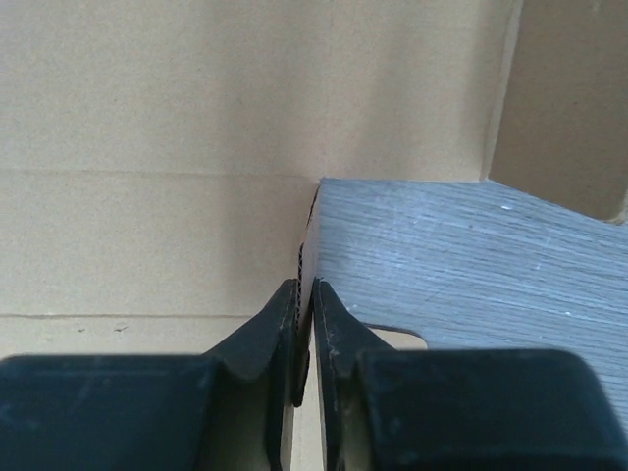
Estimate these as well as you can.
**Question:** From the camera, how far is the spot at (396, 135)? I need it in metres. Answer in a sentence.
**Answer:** The range from the camera to the spot at (396, 135) is 0.145 metres.

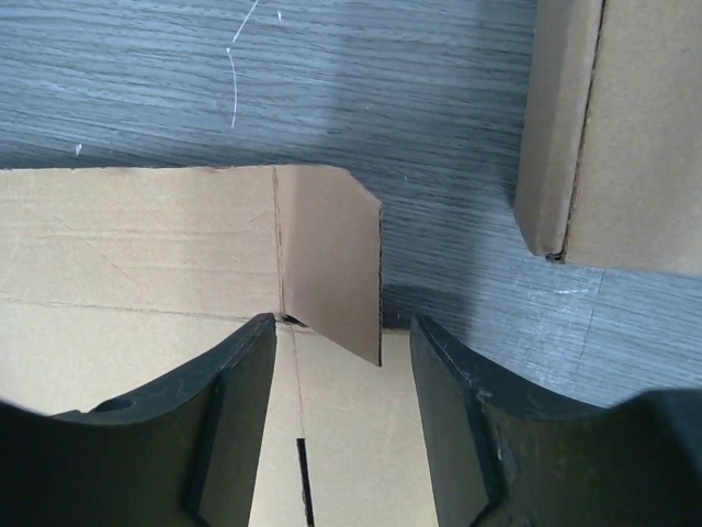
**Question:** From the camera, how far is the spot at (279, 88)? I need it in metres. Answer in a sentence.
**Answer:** The range from the camera to the spot at (279, 88) is 0.162 metres.

